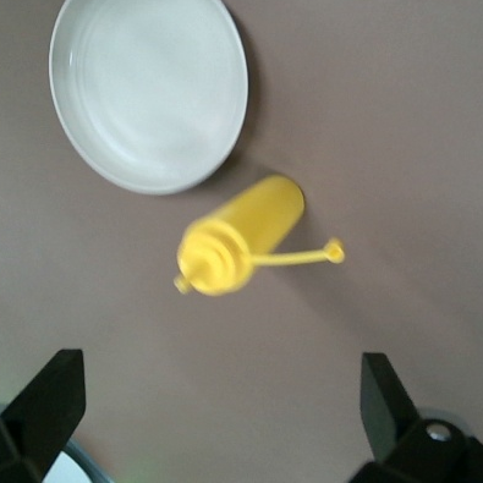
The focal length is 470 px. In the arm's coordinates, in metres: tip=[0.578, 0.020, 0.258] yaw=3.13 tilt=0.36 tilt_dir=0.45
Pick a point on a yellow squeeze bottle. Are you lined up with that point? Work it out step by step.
Yellow squeeze bottle: at (226, 243)
Spot straight below the gripper: (340, 183)
Offset right in the image ≈ -0.046 m
Offset up in the image ≈ -0.005 m
Image right, in the arm's axes = (cos(yaw), sin(yaw)) = (cos(3.13), sin(3.13)) = (-1.000, 0.012)
Image up, in the arm's axes = (-sin(yaw), cos(yaw)) = (-0.012, -1.000)
Move = offset right · image right + offset up · image up = -0.046 · (-1.000, 0.012) + (-0.005) · (-0.012, -1.000) = (0.046, 0.004) m
Goal = tip + move = (0.578, 0.020) + (0.046, 0.004) = (0.624, 0.024) m
Length of the move = √(0.046² + 0.004²) = 0.046 m
Lined up (within 0.02 m)? 0.046 ≥ 0.02, so no
